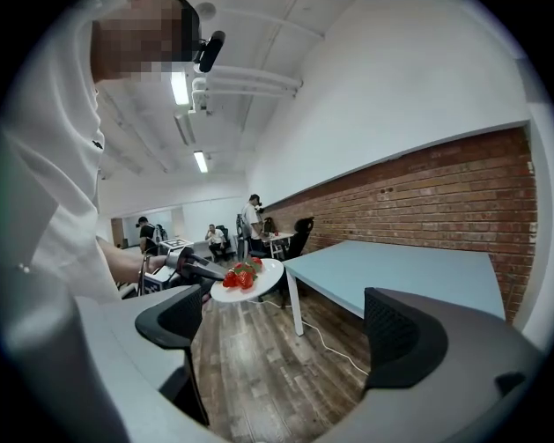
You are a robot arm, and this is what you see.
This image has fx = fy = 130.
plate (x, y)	<268, 278>
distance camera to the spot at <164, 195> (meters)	3.7
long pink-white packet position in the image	not found
